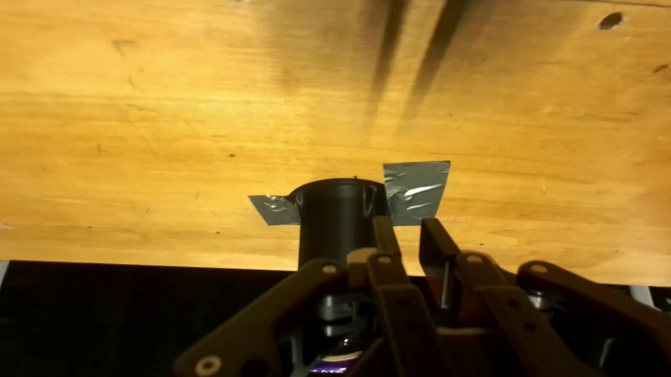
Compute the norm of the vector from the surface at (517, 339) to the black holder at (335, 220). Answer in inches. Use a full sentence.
In the real scene, the surface at (517, 339) and the black holder at (335, 220) are separated by 8.8 inches, point to point.
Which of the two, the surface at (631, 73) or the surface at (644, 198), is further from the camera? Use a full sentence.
Of the surface at (631, 73) and the surface at (644, 198), the one with the larger depth is the surface at (644, 198).
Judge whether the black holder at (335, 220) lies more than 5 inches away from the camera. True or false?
True
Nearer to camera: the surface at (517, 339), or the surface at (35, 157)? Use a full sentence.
Weighing the surface at (517, 339) against the surface at (35, 157) for camera distance, the nearer is the surface at (517, 339).
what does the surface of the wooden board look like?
It's a yellowish wood with visible grain lines and a few dark spots or holes.
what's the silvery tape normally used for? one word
Sticking
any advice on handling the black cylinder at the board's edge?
Don't yank or bump it, since it looks like it's only taped to the wood.
